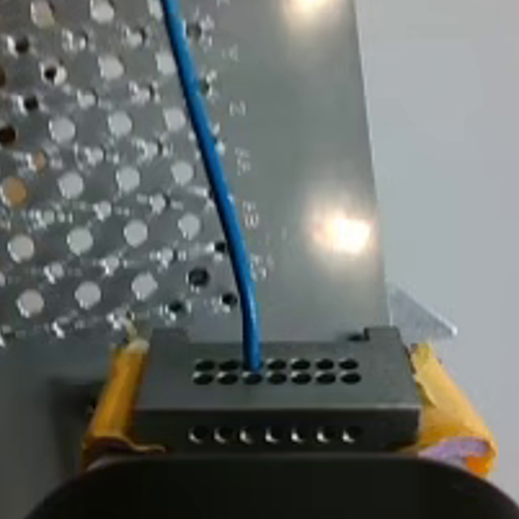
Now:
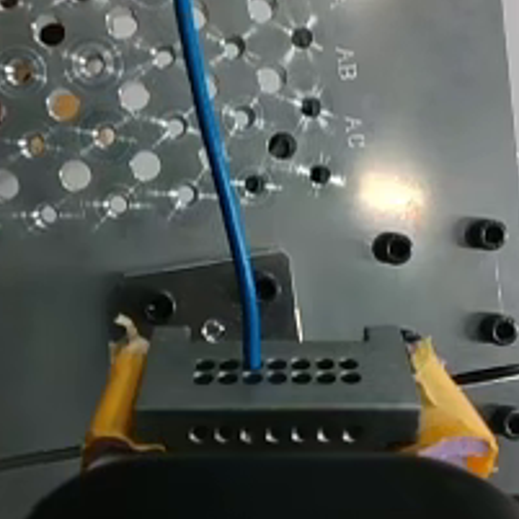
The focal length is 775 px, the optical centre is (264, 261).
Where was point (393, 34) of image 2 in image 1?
[288, 191]
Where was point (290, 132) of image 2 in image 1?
[206, 267]
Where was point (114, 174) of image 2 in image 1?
[62, 303]
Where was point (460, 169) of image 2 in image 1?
[342, 295]
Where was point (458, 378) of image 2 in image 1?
hidden
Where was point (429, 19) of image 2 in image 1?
[316, 179]
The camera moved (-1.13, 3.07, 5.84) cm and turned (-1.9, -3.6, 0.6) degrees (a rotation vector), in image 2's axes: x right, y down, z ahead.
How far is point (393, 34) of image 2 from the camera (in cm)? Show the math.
Same point in image 1: (288, 191)
Lens distortion: small
Without the rotation = (288, 191) rotated by (1.9, 3.6, -0.6) degrees = (336, 164)
Parallax in y = 164 − 34 = 130 px
Pixels from centre = 164 − 261 = -97 px
Depth = (focal length × move down − pixels from centre × move ahead) / parallax = (775 × 3.07 − (-97) × 5.84) / 130 = (2379.25 − (-566.48)) / 130 = 2945.73 / 130 = 22.7 cm
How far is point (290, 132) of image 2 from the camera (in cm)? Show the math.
Same point in image 1: (206, 267)
Lens distortion: small
Without the rotation = (206, 267) rotated by (1.9, 3.6, -0.6) degrees = (255, 242)
Parallax in y = 242 − 132 = 110 px
Pixels from centre = 242 − 261 = -19 px
Depth = (focal length × move down − pixels from centre × move ahead) / parallax = (775 × 3.07 − (-19) × 5.84) / 110 = (2379.25 − (-110.96)) / 110 = 2490.21 / 110 = 22.6 cm
